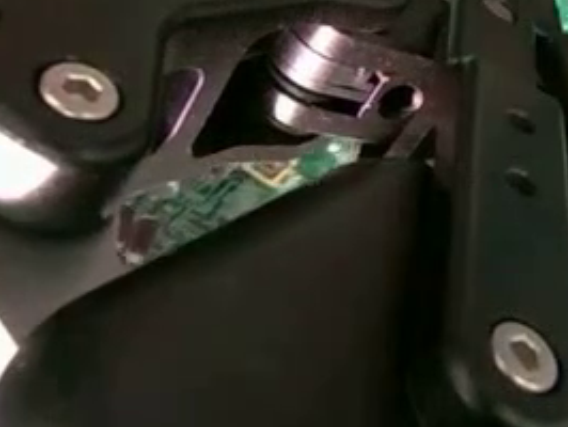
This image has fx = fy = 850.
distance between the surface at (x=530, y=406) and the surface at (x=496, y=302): 1.0 cm
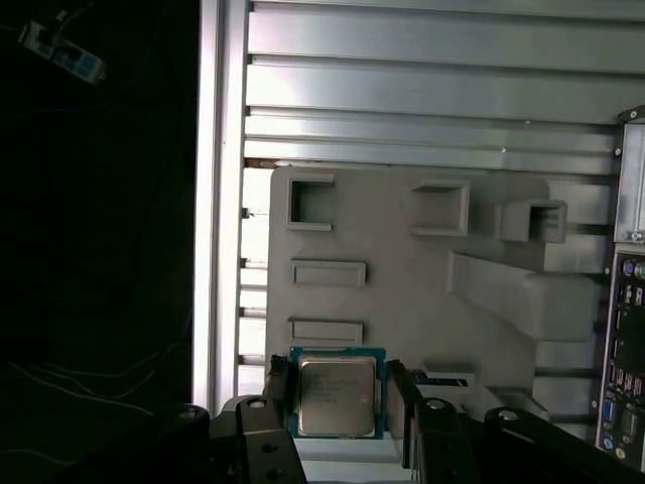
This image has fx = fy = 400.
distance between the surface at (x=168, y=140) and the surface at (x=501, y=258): 105.0 cm
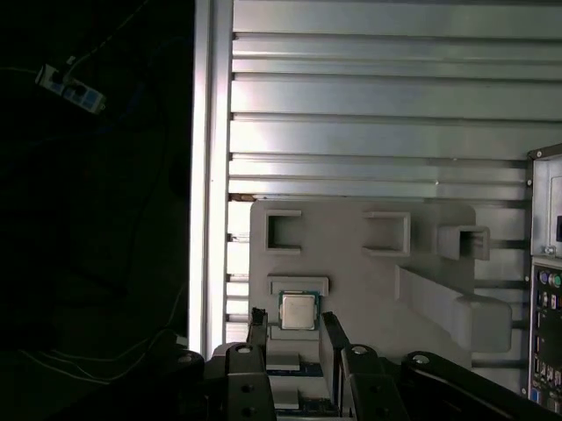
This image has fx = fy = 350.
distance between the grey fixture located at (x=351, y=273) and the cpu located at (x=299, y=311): 6.3 cm
